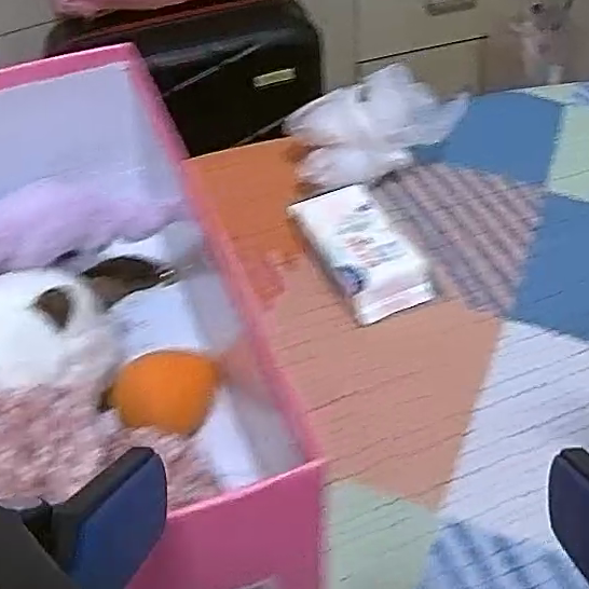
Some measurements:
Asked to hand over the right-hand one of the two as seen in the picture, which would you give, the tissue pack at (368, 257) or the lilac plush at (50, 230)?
The tissue pack
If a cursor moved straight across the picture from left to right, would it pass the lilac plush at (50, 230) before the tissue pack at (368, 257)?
Yes
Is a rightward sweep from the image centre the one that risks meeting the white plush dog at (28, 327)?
No
